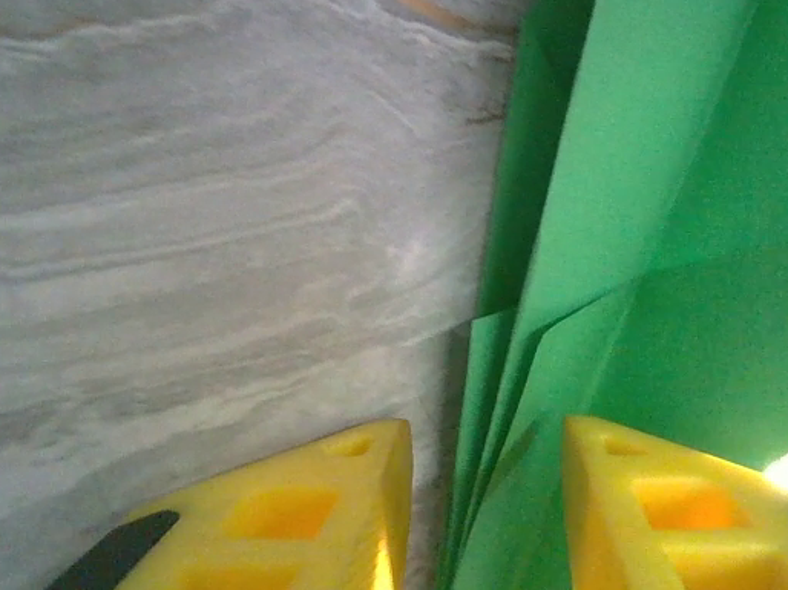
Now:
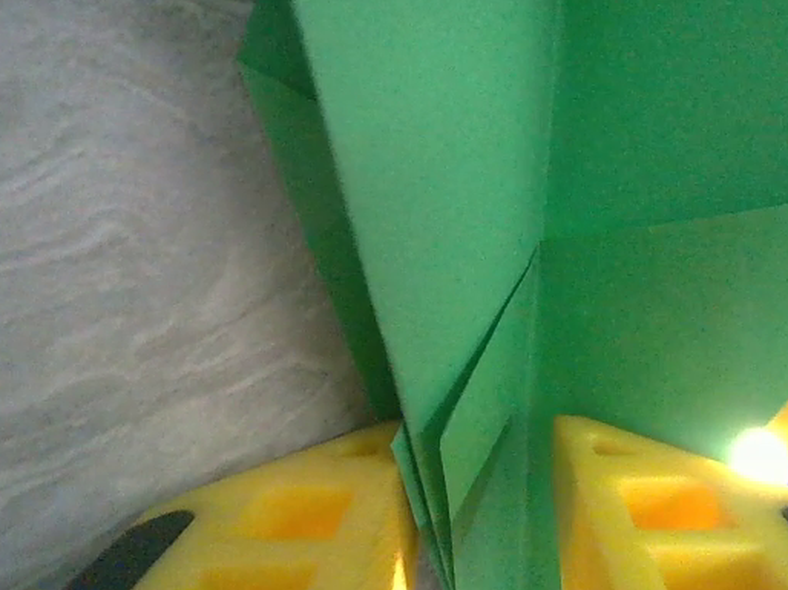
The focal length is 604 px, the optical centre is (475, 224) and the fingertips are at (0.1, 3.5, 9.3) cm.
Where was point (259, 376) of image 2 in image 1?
[425, 336]
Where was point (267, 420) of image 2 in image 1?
[423, 374]
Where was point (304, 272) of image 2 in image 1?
[469, 253]
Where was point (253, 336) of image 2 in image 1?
[425, 303]
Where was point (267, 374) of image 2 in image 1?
[430, 335]
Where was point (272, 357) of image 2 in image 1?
[435, 322]
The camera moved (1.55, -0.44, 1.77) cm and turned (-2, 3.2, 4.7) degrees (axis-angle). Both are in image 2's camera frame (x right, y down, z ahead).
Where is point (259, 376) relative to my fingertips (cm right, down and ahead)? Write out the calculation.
Same point in image 1: (425, 336)
Lens distortion: small
With the camera's turn undone = (425, 336) rotated by (2, -3.2, -4.7) degrees = (400, 320)
Disparity in x = 400 - 259 = 141 px
Pixels from centre = 400 - 475 = -75 px
Depth = (focal length × move right - pixels from centre × move ahead) / disparity = (604 × 1.55 - (-75) × 1.77) / 141 = (936.2 - (-132.75)) / 141 = 1068.95 / 141 = 7.6 cm
Right of the camera = (x - centre x) × depth / focal length = (259 - 475) × 7.6 / 604 = -2.7 cm
Down from the camera = (y - centre y) × depth / focal length = (376 - 224) × 7.6 / 604 = 1.9 cm
From the fingertips = (right, down, depth) - fingertips = (-2.7, 1.9, 7.6) - (0.1, 3.5, 9.3) = (-2.8, -1.6, -1.7) cm
Between the fingers? no
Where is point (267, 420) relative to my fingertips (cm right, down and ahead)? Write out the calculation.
Same point in image 1: (423, 374)
Lens distortion: small
With the camera's turn undone = (423, 374) rotated by (2, -3.2, -4.7) degrees = (401, 358)
Disparity in x = 401 - 267 = 134 px
Pixels from centre = 401 - 475 = -74 px
Depth = (focal length × move right - pixels from centre × move ahead) / disparity = (604 × 1.55 - (-74) × 1.77) / 134 = (936.2 - (-130.98)) / 134 = 1067.18 / 134 = 8.0 cm
Right of the camera = (x - centre x) × depth / focal length = (267 - 475) × 8.0 / 604 = -2.8 cm
Down from the camera = (y - centre y) × depth / focal length = (420 - 224) × 8.0 / 604 = 2.6 cm
From the fingertips = (right, down, depth) - fingertips = (-2.8, 2.6, 8.0) - (0.1, 3.5, 9.3) = (-2.9, -0.9, -1.3) cm
Between the fingers? maybe
